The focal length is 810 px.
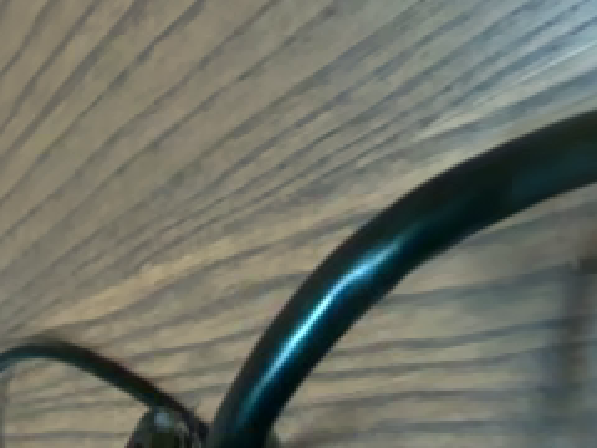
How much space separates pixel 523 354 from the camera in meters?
0.153

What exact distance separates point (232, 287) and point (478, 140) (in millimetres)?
75

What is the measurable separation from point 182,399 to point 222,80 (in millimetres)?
94

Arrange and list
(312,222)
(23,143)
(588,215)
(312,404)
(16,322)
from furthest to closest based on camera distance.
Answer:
1. (16,322)
2. (23,143)
3. (312,404)
4. (312,222)
5. (588,215)

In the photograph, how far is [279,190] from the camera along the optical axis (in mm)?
173

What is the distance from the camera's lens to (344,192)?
0.535 feet

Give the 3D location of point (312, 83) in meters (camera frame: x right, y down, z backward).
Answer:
(0.002, -0.028, -0.158)

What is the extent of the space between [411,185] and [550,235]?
2.6 cm

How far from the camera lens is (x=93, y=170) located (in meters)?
0.209

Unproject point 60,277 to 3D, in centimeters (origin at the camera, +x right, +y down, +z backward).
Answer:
(-7.1, 1.6, -23.7)

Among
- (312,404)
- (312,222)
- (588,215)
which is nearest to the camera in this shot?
(588,215)

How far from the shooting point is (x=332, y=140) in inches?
6.29

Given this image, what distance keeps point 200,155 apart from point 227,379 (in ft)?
0.193

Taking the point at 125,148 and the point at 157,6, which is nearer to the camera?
the point at 157,6

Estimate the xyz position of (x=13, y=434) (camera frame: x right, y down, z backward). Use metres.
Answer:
(-0.105, 0.077, -0.294)

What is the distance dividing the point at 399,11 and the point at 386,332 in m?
0.066

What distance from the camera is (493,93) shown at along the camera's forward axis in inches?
5.38

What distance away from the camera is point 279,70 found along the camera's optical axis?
0.161 metres

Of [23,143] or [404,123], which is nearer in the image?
[404,123]

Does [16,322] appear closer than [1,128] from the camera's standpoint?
No

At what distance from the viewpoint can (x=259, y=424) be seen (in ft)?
0.250

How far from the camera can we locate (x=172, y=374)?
220mm

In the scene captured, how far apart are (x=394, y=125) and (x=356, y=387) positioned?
0.203ft
